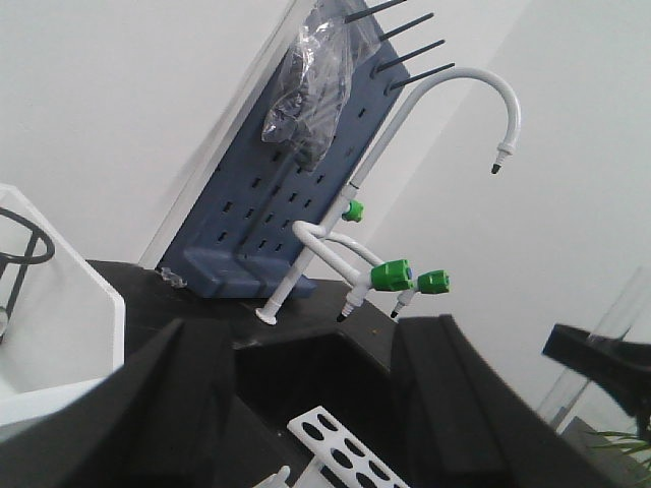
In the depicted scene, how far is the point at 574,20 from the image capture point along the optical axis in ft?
4.23

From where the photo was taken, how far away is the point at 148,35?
0.58 metres

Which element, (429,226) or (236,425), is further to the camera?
(429,226)

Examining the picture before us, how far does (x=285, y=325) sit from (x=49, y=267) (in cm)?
53.6

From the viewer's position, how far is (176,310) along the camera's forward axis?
28.30 inches

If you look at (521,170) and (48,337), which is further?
(521,170)

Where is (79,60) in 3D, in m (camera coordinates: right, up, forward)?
(-0.246, 0.172, 0.532)

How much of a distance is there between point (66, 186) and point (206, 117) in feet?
0.70

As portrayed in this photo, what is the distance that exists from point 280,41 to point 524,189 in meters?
0.84

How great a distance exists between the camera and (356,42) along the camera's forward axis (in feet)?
2.69

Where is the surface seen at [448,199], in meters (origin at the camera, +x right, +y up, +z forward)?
(0.379, 0.066, 1.404)

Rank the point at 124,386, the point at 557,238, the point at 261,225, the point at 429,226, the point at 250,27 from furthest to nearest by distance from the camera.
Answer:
the point at 429,226 → the point at 557,238 → the point at 261,225 → the point at 250,27 → the point at 124,386

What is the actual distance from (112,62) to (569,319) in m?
1.15

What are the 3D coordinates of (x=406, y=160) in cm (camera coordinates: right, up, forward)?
(25.8, 17.5, 138.3)

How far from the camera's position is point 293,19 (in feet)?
2.39

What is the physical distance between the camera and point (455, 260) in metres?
1.37

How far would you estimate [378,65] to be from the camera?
3.110ft

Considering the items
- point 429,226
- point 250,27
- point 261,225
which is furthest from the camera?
point 429,226

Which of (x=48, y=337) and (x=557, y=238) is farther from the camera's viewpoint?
(x=557, y=238)

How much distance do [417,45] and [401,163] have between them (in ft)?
1.24

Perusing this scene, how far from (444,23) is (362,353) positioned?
2.395 feet

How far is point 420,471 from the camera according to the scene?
85mm

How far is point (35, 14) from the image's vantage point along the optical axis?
47.3 cm
